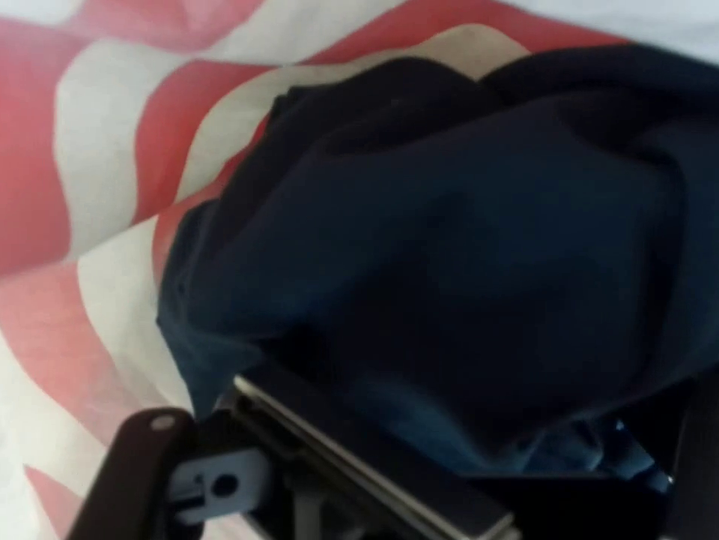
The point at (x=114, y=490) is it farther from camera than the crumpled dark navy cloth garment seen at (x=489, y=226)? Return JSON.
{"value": false}
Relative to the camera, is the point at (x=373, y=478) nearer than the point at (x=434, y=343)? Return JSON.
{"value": true}
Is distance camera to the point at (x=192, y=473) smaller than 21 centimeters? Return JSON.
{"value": true}
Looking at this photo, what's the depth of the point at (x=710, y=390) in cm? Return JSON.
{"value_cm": 10.8}
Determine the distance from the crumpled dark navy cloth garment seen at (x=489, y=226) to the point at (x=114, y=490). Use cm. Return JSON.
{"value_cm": 7.9}
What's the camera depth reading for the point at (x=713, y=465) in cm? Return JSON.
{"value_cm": 9.0}
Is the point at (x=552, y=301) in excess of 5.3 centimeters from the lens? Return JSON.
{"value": true}
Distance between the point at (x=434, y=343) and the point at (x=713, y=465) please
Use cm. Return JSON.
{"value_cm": 5.1}
